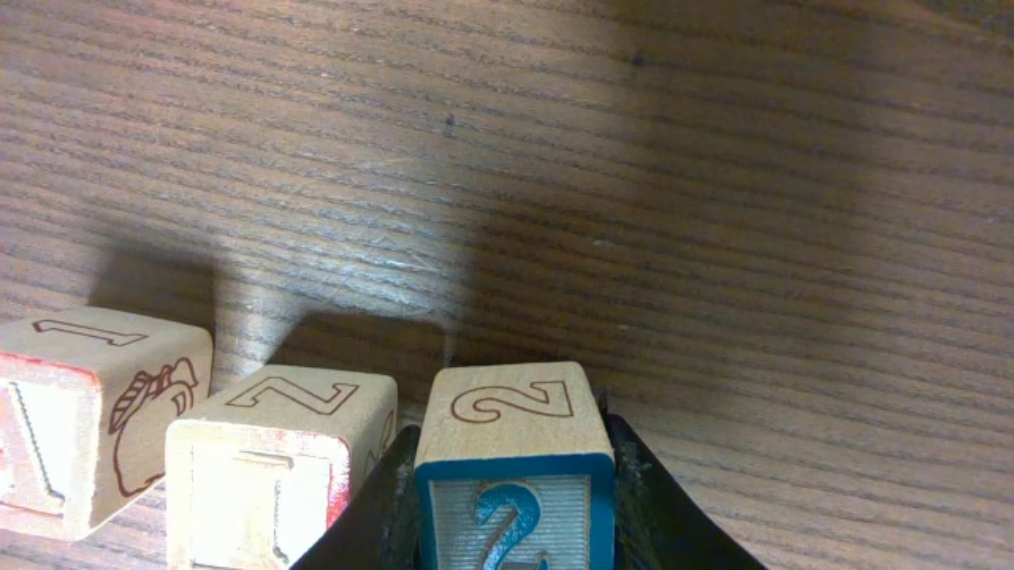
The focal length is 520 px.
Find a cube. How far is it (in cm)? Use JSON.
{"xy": [515, 466], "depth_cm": 7.4}
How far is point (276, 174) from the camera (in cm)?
10.5
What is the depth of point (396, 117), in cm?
10.2
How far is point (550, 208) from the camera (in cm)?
10.3
